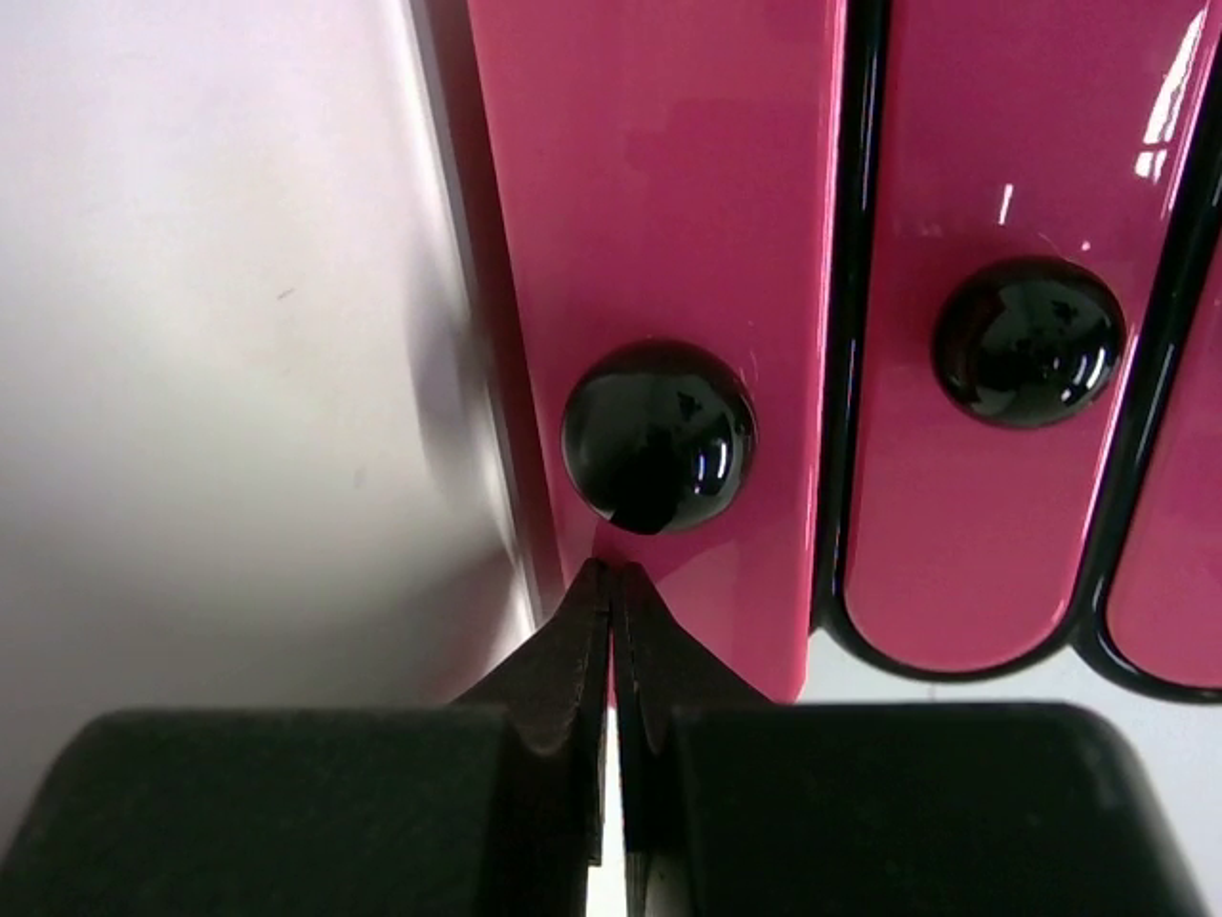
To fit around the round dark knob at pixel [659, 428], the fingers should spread 0.030 meters.
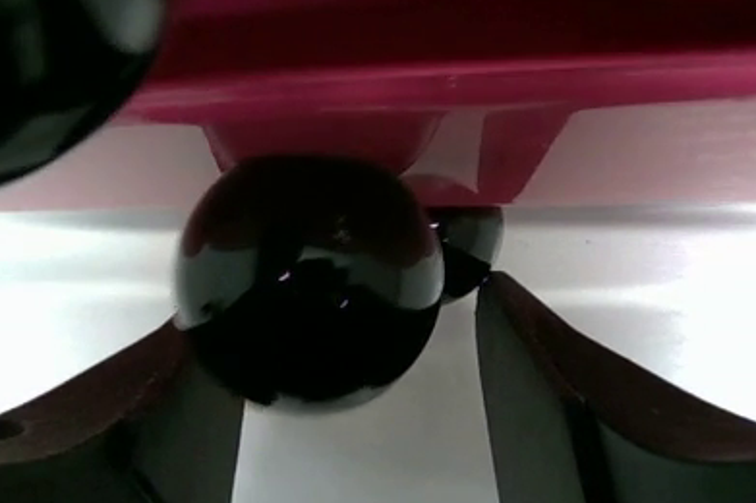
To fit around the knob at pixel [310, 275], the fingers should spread 0.029 meters.
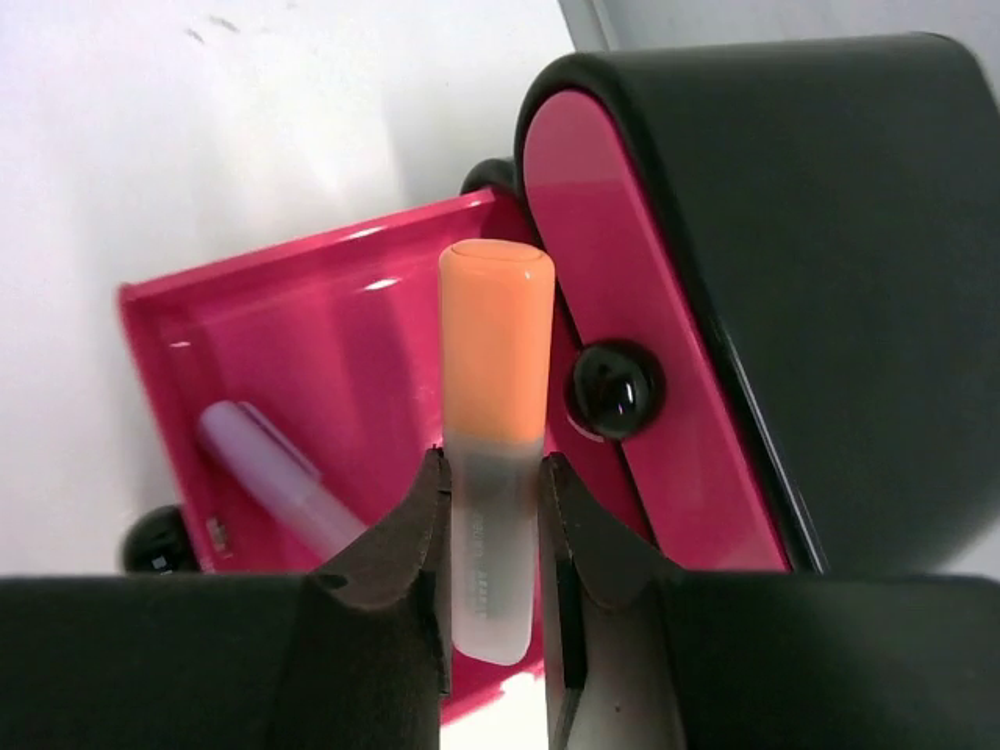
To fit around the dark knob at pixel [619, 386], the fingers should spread 0.026 meters.
